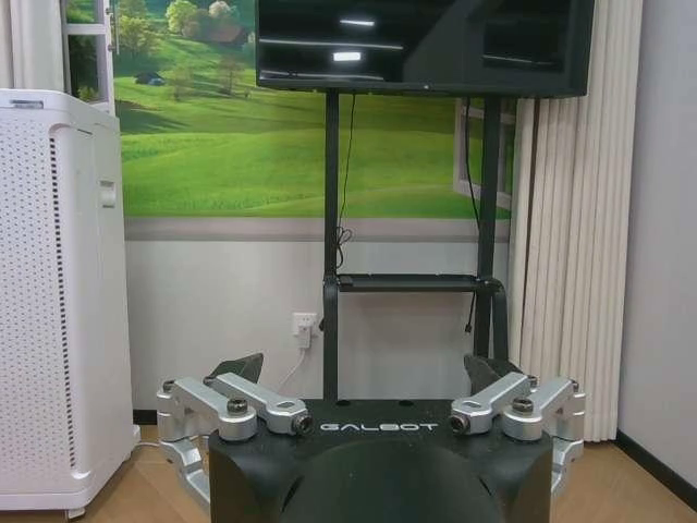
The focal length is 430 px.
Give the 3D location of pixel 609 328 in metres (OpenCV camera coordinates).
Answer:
(0.889, 0.210, 1.410)

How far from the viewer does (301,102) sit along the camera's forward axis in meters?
1.446

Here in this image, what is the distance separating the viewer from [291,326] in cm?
154.9

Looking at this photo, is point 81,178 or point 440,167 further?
point 440,167

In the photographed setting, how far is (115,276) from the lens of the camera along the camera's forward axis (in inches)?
47.61

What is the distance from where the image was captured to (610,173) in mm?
1347

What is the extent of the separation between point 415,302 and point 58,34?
145.9cm

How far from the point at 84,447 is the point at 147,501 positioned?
0.253 m

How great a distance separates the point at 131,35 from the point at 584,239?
5.373 feet

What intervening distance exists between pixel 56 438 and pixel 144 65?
116.1cm

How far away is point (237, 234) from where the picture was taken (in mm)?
1501

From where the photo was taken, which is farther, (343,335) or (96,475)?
(343,335)

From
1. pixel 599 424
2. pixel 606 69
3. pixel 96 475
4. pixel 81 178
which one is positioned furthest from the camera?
pixel 599 424

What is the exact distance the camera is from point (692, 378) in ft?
3.877

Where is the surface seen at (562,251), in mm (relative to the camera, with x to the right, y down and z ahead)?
(717, -47, 1384)

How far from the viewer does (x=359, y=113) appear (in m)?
1.451

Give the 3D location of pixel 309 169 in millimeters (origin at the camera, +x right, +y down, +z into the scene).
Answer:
(-114, -332, 1475)

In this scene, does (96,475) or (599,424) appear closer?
(96,475)

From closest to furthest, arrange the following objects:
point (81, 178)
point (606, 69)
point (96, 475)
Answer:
point (81, 178) < point (96, 475) < point (606, 69)

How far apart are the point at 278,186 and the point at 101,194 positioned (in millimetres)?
556

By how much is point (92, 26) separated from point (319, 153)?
856mm

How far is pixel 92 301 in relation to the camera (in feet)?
3.538

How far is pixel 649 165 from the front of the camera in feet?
4.309
